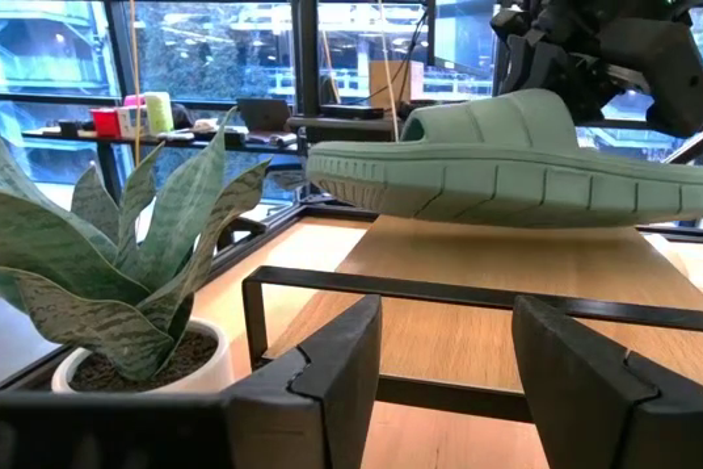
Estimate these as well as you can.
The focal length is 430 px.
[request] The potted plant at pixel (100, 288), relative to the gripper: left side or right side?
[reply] Left.
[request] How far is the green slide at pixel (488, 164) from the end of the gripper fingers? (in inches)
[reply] 5.2 in.
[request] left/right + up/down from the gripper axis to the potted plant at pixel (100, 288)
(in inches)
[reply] 6.8 in left and 1.7 in down.
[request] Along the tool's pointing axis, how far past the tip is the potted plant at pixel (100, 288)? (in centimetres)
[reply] 10.2 cm.
